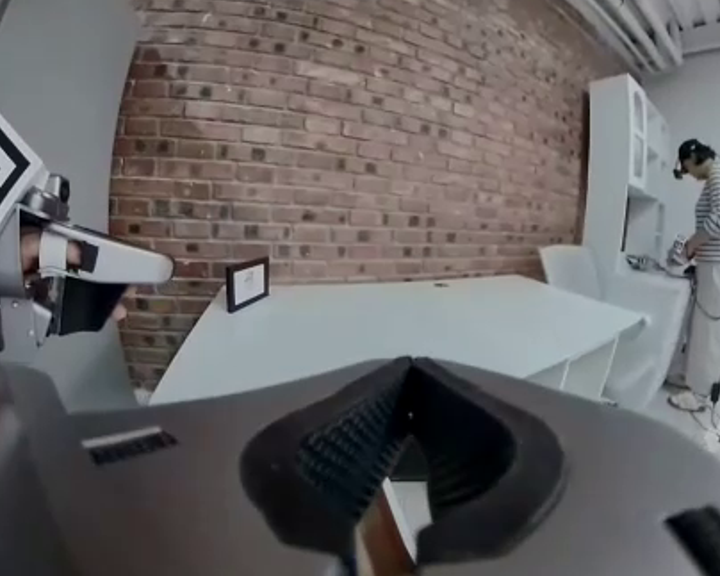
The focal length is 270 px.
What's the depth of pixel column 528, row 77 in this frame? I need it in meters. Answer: 0.866
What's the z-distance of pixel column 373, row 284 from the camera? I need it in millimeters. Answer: 967
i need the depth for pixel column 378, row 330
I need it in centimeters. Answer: 64.3
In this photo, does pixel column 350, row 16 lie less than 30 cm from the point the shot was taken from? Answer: Nope.
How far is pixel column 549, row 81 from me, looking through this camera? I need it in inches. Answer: 35.4
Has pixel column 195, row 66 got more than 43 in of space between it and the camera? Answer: Nope.
